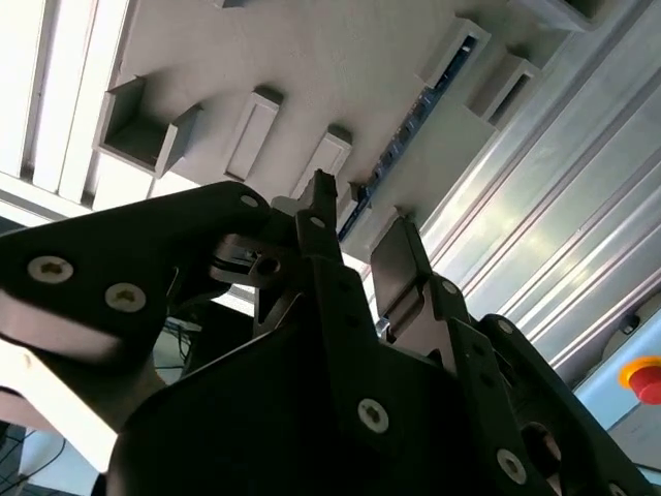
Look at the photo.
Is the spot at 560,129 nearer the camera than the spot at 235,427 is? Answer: no
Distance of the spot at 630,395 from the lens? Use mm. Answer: 323 millimeters
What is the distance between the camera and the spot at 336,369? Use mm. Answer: 71 millimeters
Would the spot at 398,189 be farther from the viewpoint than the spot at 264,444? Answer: yes
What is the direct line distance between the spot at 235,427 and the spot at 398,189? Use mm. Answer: 222 millimeters
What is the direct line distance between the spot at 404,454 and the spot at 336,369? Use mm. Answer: 18 millimeters
